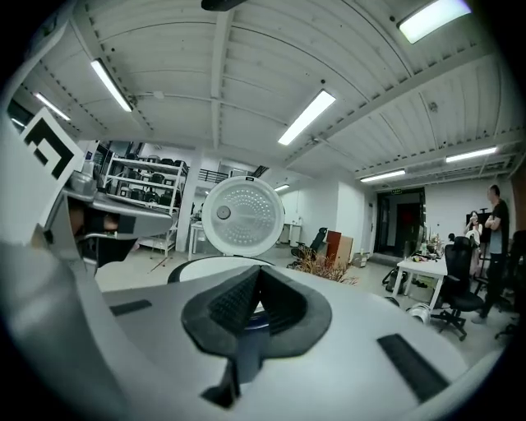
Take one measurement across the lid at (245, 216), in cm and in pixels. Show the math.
Actual span: about 26.8 cm
Edges: (201, 216), (283, 216)
Apparent span = 283 - 201 = 82 px
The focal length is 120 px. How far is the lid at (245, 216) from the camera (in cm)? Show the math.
Distance = focal length * actual span / apparent span = 120 * 26.8 / 82 = 39.2 cm
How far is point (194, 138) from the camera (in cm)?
272.0
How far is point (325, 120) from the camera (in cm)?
173.0
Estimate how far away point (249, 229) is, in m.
0.398
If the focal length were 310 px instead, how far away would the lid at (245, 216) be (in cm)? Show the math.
Distance = focal length * actual span / apparent span = 310 * 26.8 / 82 = 101.3 cm
